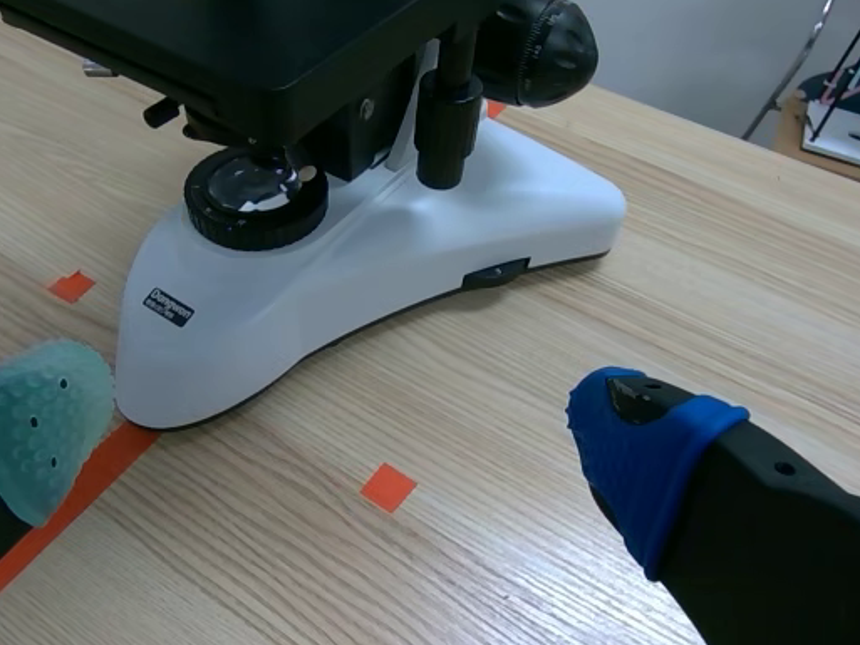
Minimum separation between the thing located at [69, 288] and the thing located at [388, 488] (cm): 19.7
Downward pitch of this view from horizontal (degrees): 49
